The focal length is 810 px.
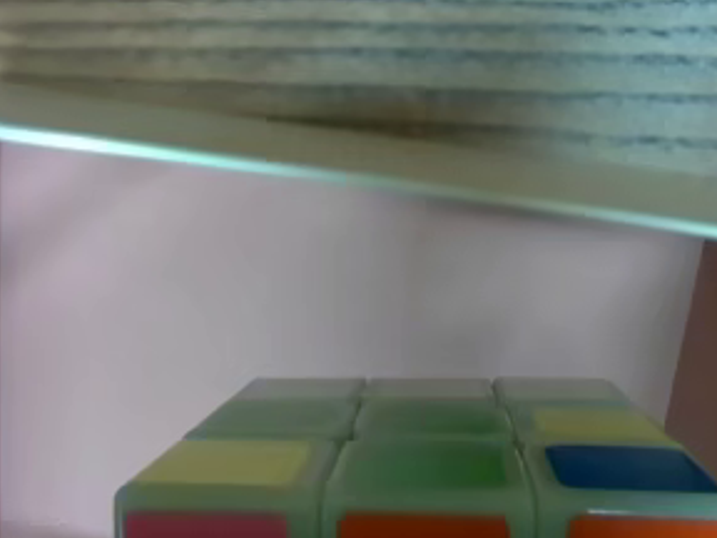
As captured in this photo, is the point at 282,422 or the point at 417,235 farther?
the point at 417,235

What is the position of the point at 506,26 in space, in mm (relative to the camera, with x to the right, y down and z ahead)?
(36, -58, 193)

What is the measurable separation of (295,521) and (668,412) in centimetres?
15.9

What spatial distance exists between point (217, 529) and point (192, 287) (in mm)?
155

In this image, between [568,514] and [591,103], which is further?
[591,103]

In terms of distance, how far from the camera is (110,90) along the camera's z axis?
21.6cm

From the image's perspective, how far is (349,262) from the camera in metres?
0.211

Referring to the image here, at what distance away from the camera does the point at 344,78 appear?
20.3 cm

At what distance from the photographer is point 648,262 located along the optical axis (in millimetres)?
197

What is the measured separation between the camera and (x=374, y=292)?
21.1cm

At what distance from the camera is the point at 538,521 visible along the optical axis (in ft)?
0.219

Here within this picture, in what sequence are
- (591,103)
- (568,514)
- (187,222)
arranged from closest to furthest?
(568,514)
(591,103)
(187,222)

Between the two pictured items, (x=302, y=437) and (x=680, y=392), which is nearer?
(x=302, y=437)

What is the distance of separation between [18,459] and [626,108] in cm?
19.4

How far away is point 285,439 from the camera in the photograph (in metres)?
0.085

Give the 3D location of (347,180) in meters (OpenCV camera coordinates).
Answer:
(-0.001, -0.012, 0.113)

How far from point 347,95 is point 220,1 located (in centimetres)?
3.9

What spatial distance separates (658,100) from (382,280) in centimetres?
8.1

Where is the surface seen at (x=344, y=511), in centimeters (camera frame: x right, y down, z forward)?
(-0.1, 2.1, 6.8)

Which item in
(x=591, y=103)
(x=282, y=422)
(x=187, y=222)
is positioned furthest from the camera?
(x=187, y=222)

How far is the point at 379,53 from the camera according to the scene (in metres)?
0.200

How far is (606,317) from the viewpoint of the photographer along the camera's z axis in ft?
0.659
